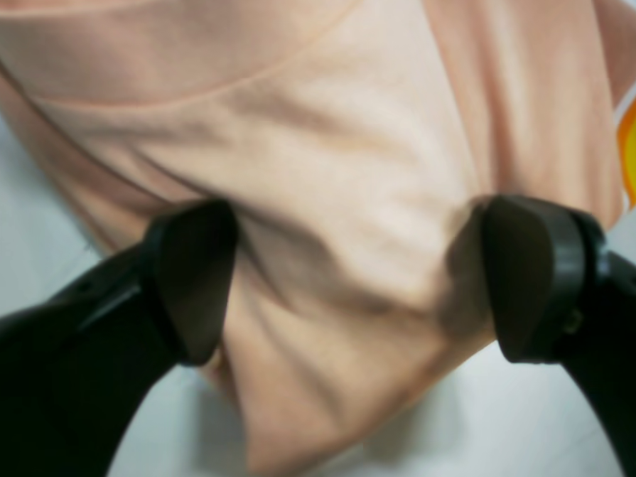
dist the T-shirt near x=349, y=150 to the spot at x=586, y=259	2.2in
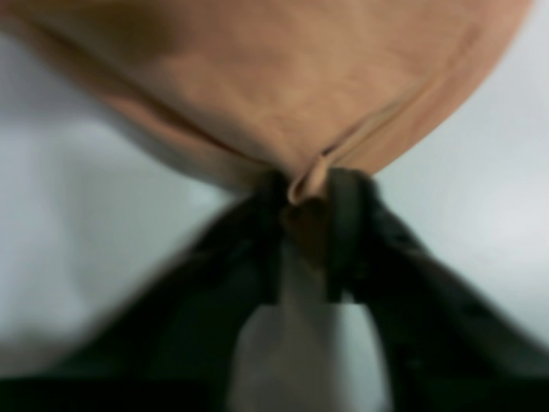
dist the spot at x=237, y=163 to the spot at x=195, y=208	0.8in
